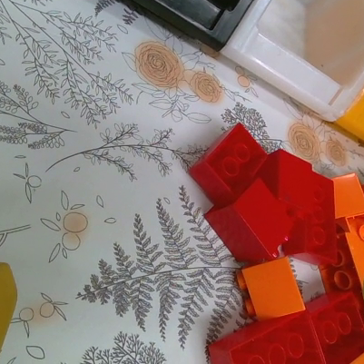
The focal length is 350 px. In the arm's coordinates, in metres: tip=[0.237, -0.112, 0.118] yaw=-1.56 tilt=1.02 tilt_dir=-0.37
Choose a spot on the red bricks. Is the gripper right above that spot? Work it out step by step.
Red bricks: at (252, 192)
Where the gripper would land: (77, 297)
Error right in the picture ≈ 0.092 m
Error up in the picture ≈ 0.061 m
Picture right, in the arm's axes = (cos(yaw), sin(yaw)) = (cos(-1.56), sin(-1.56)) = (0.011, -1.000)
Picture up, in the arm's axes = (-sin(yaw), cos(yaw)) = (1.000, 0.011)
Move = error right · picture right + error up · picture up = 0.092 · (0.011, -1.000) + 0.061 · (1.000, 0.011) = (0.062, -0.091) m
New position = tip + move = (0.237, -0.112) + (0.062, -0.091) = (0.299, -0.203) m
Length of the move = √(0.062² + (-0.091)²) = 0.110 m
Lined up (within 0.02 m)? 0.110 ≥ 0.02, so no
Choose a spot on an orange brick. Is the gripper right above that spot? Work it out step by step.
Orange brick: at (271, 287)
Where the gripper would land: (77, 297)
Error right in the picture ≈ 0.109 m
Error up in the picture ≈ 0.007 m
Picture right, in the arm's axes = (cos(yaw), sin(yaw)) = (cos(-1.56), sin(-1.56)) = (0.011, -1.000)
Picture up, in the arm's axes = (-sin(yaw), cos(yaw)) = (1.000, 0.011)
Move = error right · picture right + error up · picture up = 0.109 · (0.011, -1.000) + 0.007 · (1.000, 0.011) = (0.008, -0.109) m
New position = tip + move = (0.237, -0.112) + (0.008, -0.109) = (0.245, -0.221) m
Length of the move = √(0.008² + (-0.109)²) = 0.109 m
Lined up (within 0.02 m)? 0.109 ≥ 0.02, so no
